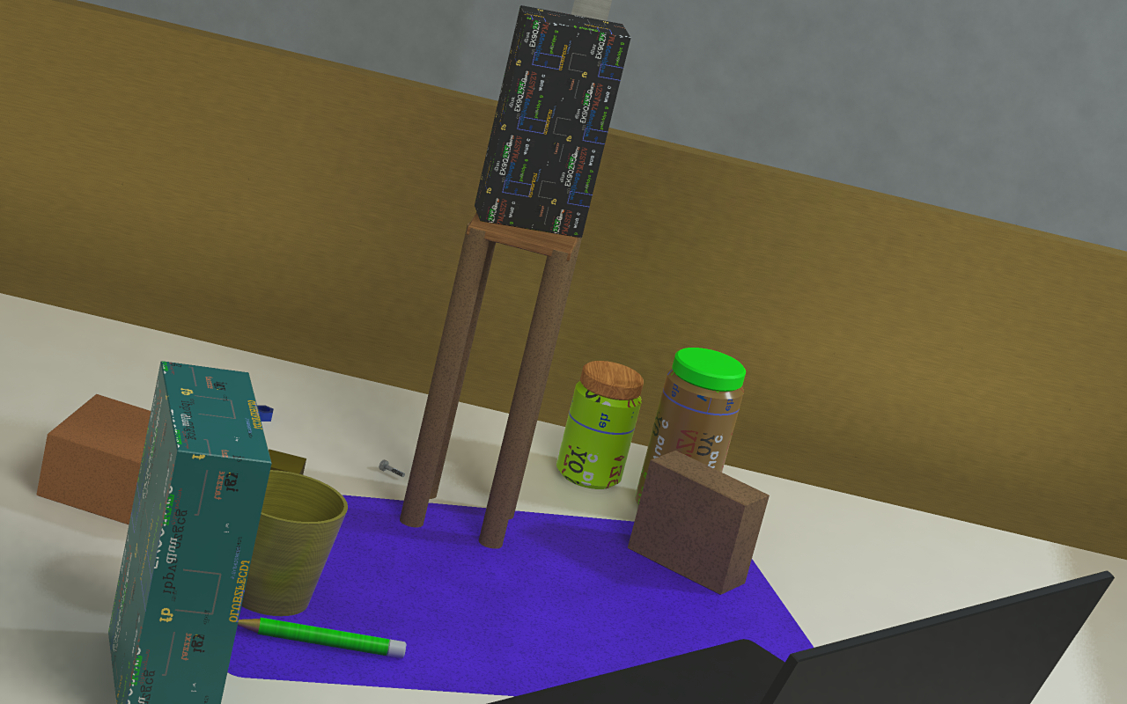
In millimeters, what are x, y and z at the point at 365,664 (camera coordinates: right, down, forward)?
(-148, 235, 2174)

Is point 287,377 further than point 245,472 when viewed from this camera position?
Yes

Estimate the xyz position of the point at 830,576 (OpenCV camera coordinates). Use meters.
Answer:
(0.233, 0.196, 2.523)

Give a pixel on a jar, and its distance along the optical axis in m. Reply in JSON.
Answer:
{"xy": [696, 409], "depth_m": 2.504}

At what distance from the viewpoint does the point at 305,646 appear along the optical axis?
7.151 ft

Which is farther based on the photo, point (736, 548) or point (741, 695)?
point (736, 548)

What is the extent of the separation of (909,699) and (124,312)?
42.01 inches

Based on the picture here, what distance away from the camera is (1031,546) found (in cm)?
269.2

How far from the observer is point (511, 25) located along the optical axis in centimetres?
515.7

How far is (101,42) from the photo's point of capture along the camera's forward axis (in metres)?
2.697

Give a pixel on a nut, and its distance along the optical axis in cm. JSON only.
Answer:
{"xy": [265, 413], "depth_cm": 255.2}

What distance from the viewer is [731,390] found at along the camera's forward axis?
250.8 cm

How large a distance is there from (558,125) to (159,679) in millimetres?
597

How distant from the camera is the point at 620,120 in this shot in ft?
16.825

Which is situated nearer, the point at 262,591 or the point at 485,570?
the point at 262,591

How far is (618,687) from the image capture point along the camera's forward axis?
2207mm

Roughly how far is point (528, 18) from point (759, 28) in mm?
2746

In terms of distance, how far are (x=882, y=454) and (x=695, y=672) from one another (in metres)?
0.588

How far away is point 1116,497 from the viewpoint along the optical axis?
2.792 m
